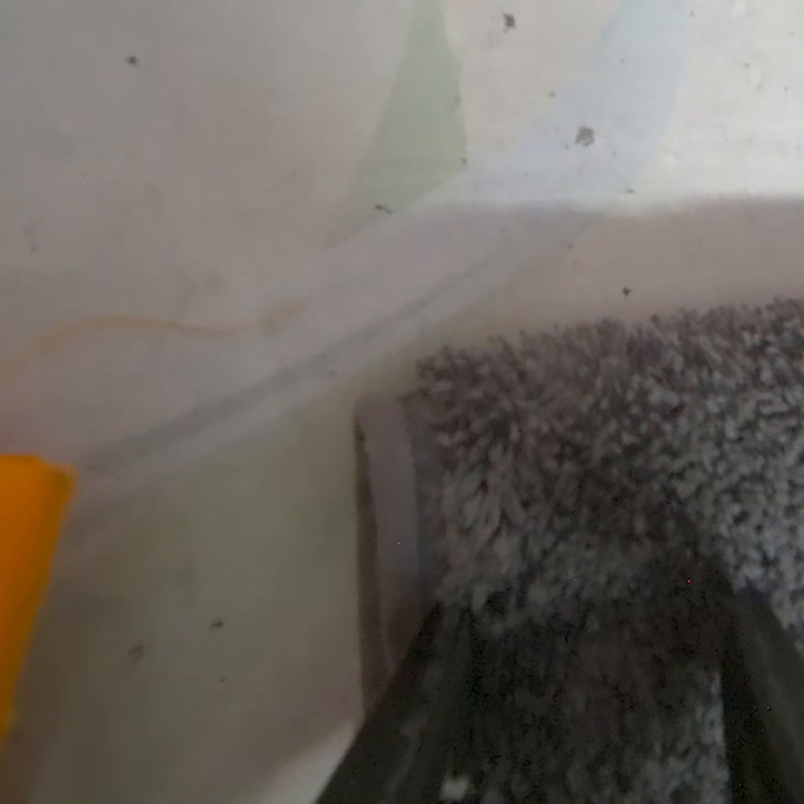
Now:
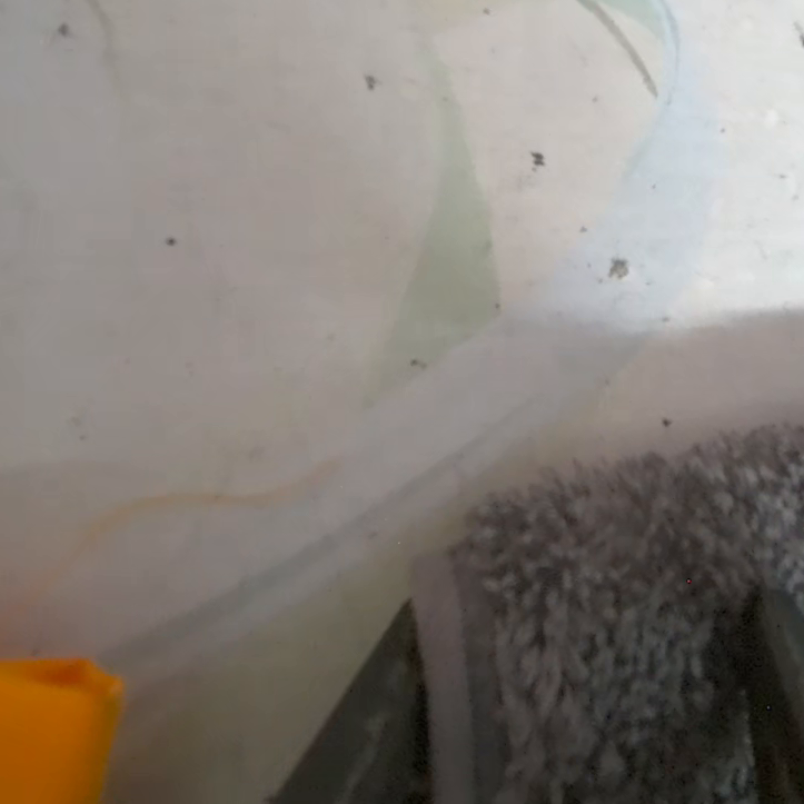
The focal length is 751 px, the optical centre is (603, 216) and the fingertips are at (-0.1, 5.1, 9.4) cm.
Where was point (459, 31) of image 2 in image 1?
out of view
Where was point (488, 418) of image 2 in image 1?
[452, 270]
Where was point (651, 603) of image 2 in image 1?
[594, 455]
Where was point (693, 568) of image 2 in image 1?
[640, 419]
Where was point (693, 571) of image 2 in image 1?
[640, 422]
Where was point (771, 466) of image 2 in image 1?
[726, 336]
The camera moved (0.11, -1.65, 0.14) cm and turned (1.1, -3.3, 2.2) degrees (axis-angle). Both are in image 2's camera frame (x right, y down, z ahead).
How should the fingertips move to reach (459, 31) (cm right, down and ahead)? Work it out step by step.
Match in image 1: out of view, so can't triangulate
Depth ~ 10.7 cm
Right of the camera = (x - centre x) * depth / focal length = (459 - 603) * 10.7 / 751 = -2.1 cm
Down from the camera = (y - centre y) * depth / focal length = (31 - 216) * 10.7 / 751 = -2.6 cm
From the fingertips = (right, down, depth) - fingertips = (-2.1, -2.6, 10.7) - (-0.1, 5.1, 9.4) = (-2.0, -7.7, 1.3) cm
Between the fingers? no
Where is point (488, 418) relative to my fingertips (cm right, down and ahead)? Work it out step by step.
Match in image 1: (452, 270)
Lens distortion: small
Without the rotation = (452, 270) rotated by (-1.1, 3.3, -2.2) degrees = (499, 289)
Disparity in y = 289 - 418 = -129 px
Pixels from centre = 289 - 216 = 73 px
Depth = (focal length * move down - pixels from centre * move ahead) / disparity = (751 * (-1.65) - 73 * 0.14) / (-129) = (-1239.15 - 10.22) / (-129) = -1249.37 / (-129) = 9.7 cm
Right of the camera ~ -1.5 cm
Down from the camera ~ 2.4 cm
From the fingertips = (right, down, depth) - fingertips = (-1.5, 2.4, 9.7) - (-0.1, 5.1, 9.4) = (-1.4, -2.7, 0.3) cm
Between the fingers? no
